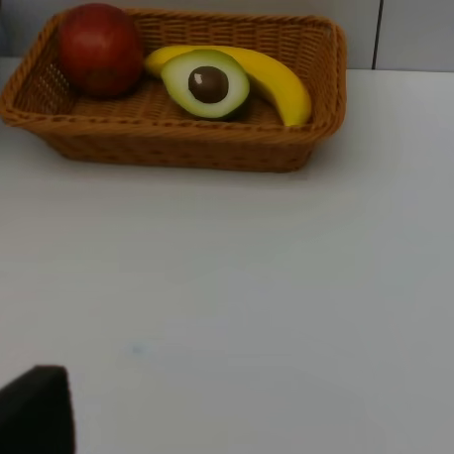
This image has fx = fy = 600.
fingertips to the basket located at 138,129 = 40.7 cm.
